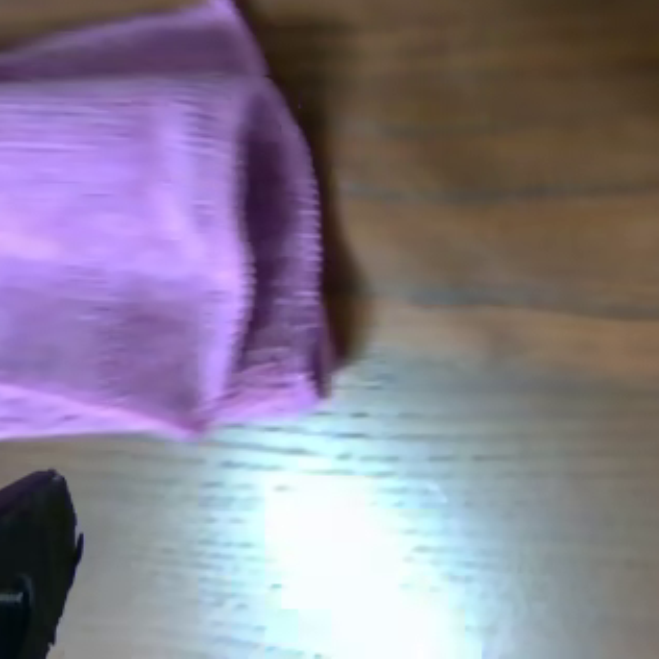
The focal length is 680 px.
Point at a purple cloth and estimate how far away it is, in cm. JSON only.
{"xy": [26, 217], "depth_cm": 16.2}
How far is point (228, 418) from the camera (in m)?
0.157
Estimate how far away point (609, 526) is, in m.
0.167
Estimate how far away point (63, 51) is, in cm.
17.8
